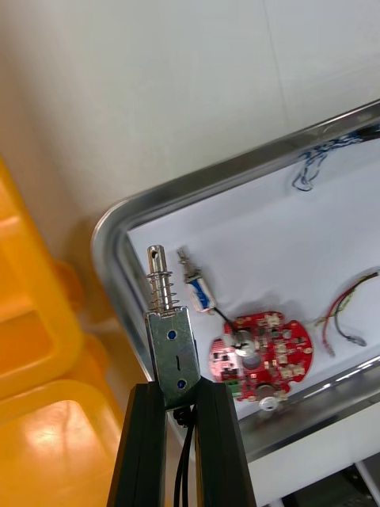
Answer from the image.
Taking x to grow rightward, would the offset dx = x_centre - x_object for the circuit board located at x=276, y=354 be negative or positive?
Negative.
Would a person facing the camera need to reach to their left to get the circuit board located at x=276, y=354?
Yes.
